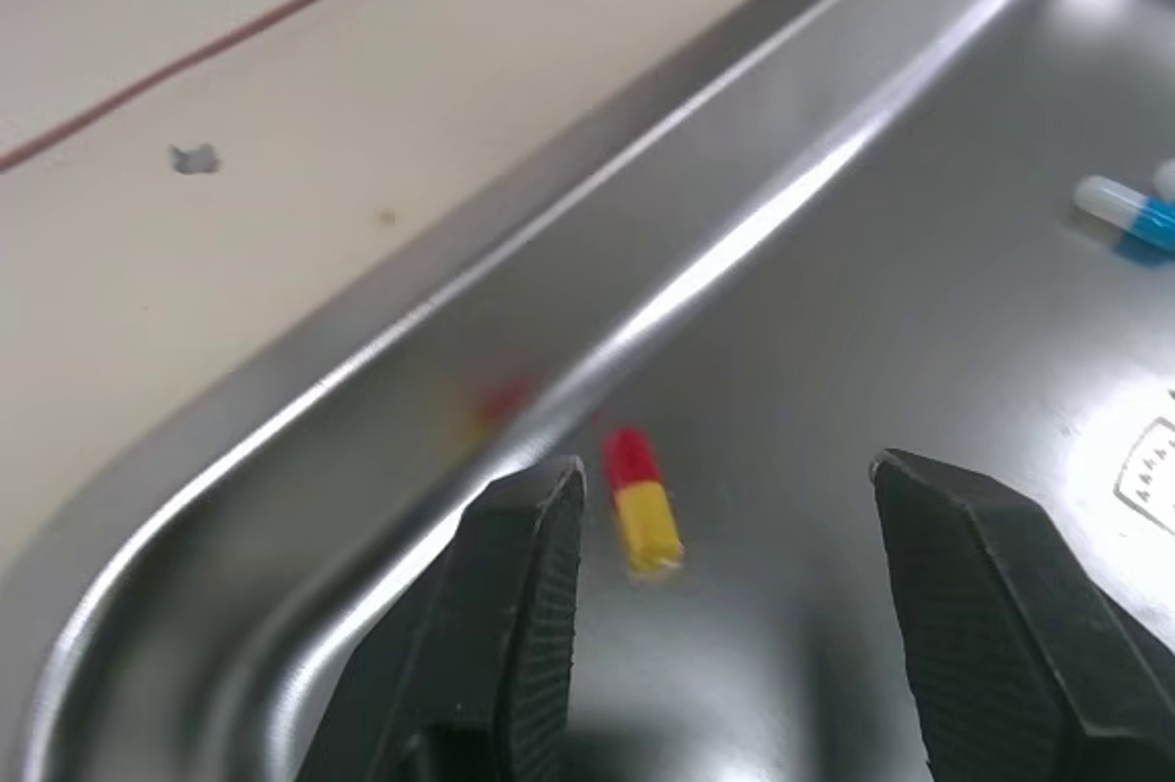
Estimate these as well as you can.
Input: Who is nearer to the camera, the blue-white capsule at pixel [1155, 221] or the red-yellow capsule at pixel [647, 523]?
Output: red-yellow capsule
